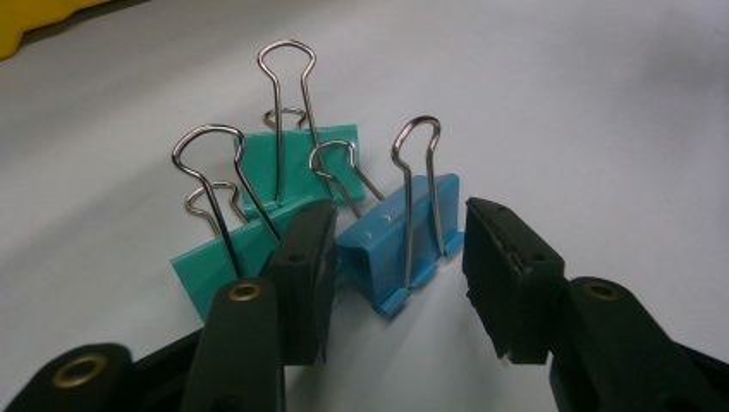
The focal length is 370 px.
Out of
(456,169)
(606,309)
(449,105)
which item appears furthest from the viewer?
(449,105)

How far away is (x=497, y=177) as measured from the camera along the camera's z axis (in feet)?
0.513

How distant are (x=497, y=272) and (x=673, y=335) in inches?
3.72

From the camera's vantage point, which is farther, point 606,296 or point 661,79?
point 661,79

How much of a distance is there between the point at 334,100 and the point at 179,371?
0.436ft

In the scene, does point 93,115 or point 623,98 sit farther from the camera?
point 623,98

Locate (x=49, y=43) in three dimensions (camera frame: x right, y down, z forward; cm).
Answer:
(-14.0, -7.2, 16.4)

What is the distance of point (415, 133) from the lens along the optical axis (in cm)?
16.5

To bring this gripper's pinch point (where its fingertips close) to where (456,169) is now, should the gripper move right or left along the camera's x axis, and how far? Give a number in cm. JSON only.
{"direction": "right", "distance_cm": 2.9}

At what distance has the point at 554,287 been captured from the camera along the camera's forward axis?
0.070 meters

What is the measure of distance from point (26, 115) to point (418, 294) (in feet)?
0.522

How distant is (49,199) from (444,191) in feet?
0.416

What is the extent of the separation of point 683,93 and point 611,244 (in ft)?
0.460

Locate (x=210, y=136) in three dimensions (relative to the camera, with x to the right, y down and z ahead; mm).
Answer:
(-61, -28, 147)

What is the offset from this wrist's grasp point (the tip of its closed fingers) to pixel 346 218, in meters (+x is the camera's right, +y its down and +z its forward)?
(-0.016, -0.003, 0.020)

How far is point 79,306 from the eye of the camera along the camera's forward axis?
10.4 cm

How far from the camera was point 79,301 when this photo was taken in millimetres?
105

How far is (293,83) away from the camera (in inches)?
6.81

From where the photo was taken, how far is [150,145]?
140mm

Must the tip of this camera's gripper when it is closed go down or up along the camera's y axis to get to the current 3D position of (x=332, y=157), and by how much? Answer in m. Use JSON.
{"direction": "up", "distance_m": 0.025}

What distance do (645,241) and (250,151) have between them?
0.155 m

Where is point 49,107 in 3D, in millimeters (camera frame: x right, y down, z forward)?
(-123, -38, 144)

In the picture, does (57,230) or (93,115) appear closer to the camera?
(57,230)

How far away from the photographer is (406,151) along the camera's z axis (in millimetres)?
157

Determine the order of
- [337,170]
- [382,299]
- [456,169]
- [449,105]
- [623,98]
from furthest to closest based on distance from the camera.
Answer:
[623,98] > [449,105] > [456,169] > [337,170] > [382,299]

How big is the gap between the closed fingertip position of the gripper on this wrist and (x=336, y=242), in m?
0.028

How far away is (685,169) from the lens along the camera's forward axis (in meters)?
0.177
